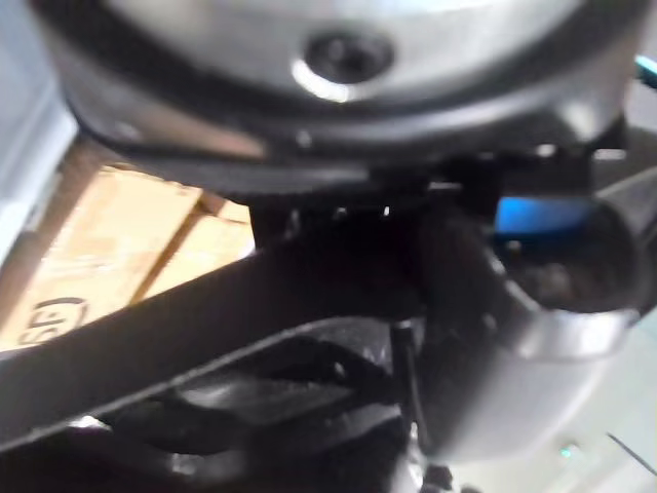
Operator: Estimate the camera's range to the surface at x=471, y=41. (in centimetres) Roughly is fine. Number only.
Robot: 4
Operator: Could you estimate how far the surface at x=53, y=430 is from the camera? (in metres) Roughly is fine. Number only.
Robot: 0.07
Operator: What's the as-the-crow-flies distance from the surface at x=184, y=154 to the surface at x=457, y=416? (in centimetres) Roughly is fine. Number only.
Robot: 7
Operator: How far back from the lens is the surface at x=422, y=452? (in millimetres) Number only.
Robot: 78
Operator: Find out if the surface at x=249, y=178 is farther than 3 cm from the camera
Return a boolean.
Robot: true
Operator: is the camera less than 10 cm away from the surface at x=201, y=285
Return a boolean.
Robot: true
